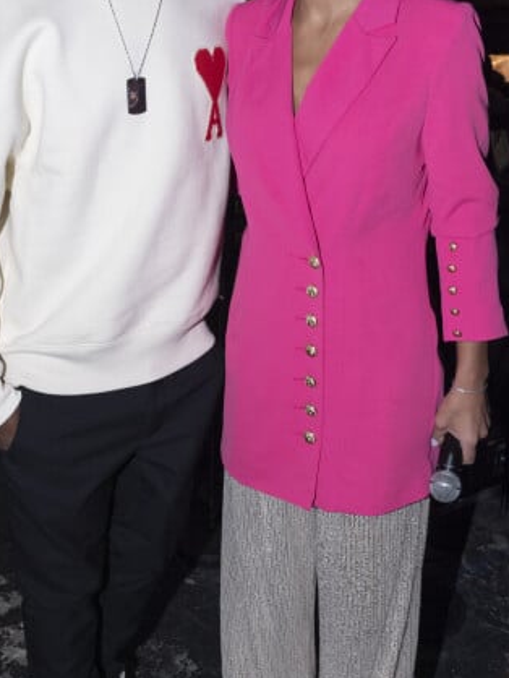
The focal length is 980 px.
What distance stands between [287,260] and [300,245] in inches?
1.8

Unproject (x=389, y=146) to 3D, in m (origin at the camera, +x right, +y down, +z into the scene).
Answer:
(0.23, -0.32, 1.65)

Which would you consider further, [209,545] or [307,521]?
[209,545]

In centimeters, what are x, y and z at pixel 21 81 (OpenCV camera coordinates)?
(-39, -43, 161)

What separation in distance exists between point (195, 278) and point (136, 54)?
0.43 meters

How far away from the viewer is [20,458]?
1.83 metres

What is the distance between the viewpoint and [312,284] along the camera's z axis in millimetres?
1746

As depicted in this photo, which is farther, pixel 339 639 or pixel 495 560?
pixel 495 560

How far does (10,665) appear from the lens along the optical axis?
8.50 ft

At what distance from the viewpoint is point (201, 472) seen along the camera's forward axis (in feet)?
10.9

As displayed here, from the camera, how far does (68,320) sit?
176 cm

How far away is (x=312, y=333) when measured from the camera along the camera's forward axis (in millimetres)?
1775

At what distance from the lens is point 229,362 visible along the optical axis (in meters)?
1.94

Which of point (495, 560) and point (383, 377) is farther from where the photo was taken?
point (495, 560)

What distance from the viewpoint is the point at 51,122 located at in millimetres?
1629

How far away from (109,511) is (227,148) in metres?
0.77

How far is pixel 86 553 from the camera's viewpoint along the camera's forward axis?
6.32 feet

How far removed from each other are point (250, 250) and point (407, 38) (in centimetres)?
48

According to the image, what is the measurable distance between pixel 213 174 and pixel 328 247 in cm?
28

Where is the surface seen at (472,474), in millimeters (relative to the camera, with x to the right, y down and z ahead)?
(744, 462, 3399)

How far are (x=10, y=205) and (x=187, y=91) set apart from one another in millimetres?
384
